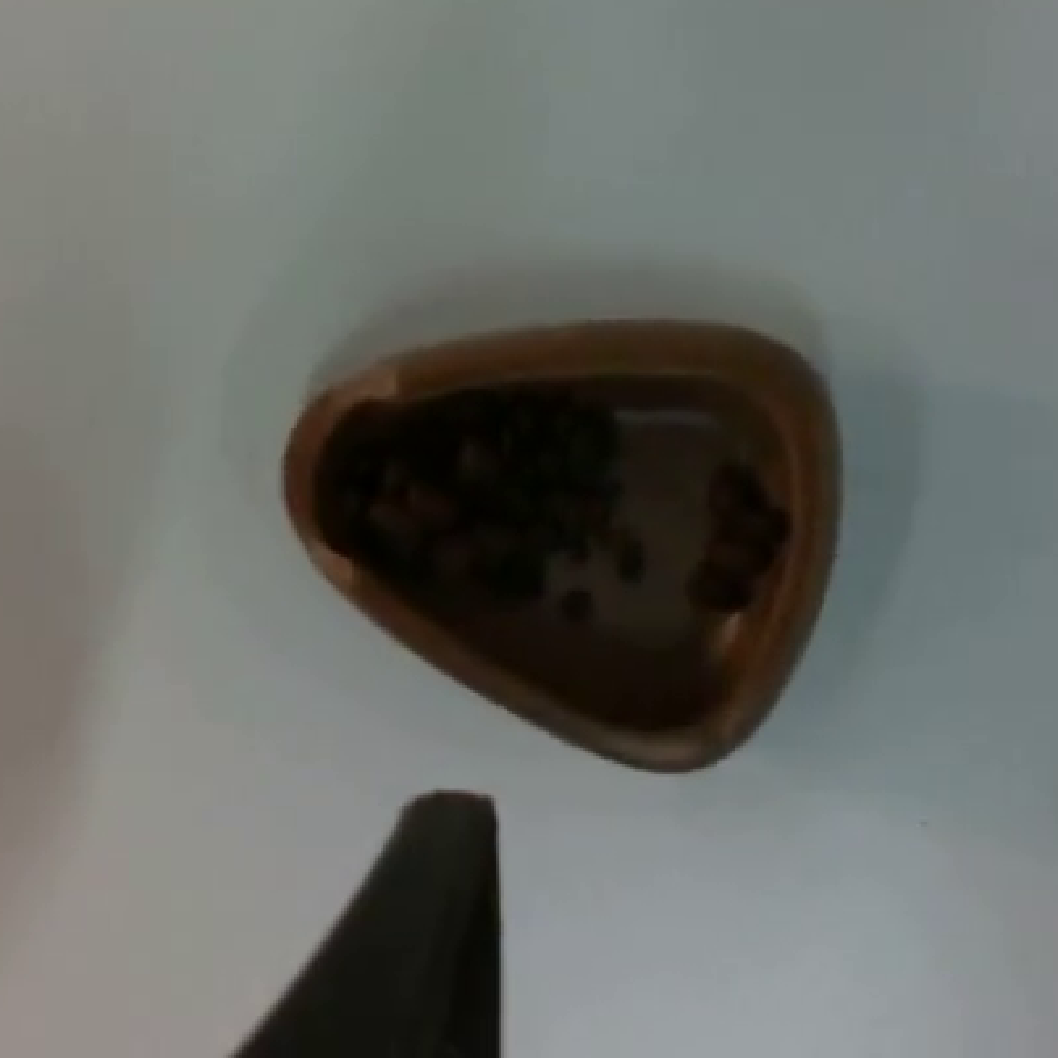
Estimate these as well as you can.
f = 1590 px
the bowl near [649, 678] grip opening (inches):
3.6
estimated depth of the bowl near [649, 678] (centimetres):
28.0
